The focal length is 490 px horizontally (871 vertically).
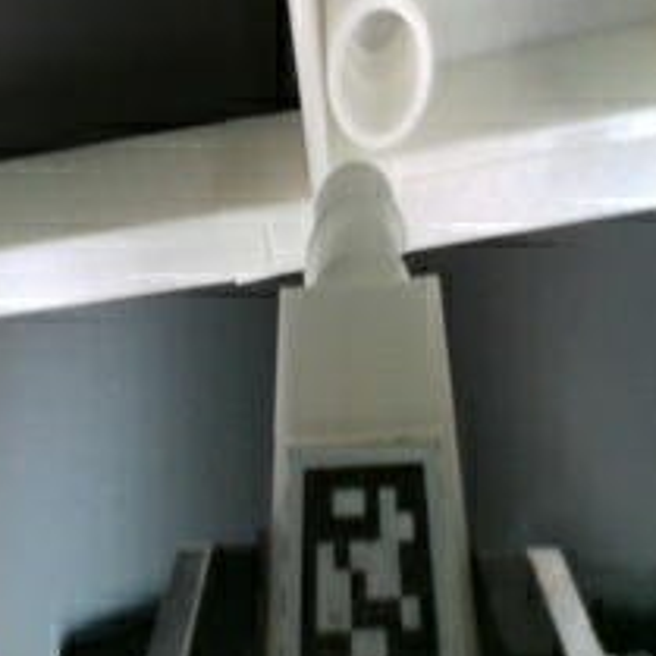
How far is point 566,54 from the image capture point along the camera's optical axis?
17.4cm

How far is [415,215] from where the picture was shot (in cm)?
18.0

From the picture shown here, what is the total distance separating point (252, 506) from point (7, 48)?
0.686 feet

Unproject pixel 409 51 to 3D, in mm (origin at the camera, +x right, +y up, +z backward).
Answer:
(27, 52, -165)

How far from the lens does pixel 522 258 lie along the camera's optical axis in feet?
0.770

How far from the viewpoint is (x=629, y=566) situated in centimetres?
38.4

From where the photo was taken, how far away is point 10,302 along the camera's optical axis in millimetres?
196

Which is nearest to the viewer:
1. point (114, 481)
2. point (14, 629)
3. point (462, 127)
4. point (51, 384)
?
point (462, 127)

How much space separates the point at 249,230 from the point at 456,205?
7.6 centimetres

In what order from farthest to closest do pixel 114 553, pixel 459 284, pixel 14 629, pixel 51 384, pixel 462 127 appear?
1. pixel 14 629
2. pixel 114 553
3. pixel 51 384
4. pixel 459 284
5. pixel 462 127

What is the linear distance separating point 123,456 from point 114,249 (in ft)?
0.468

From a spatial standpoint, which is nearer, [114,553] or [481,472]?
[481,472]

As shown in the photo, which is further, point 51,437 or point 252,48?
point 51,437

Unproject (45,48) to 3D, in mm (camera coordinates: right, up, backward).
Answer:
(-104, 58, -183)

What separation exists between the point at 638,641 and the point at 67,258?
1.641 feet

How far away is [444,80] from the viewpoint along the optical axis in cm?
17.9

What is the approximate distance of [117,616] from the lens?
413 millimetres

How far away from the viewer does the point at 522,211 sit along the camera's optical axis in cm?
17.9

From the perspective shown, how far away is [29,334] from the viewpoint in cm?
25.5

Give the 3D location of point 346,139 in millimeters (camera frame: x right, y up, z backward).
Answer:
(7, 37, -173)

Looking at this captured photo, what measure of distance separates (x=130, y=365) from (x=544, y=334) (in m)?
0.220

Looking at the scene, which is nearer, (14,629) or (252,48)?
(252,48)
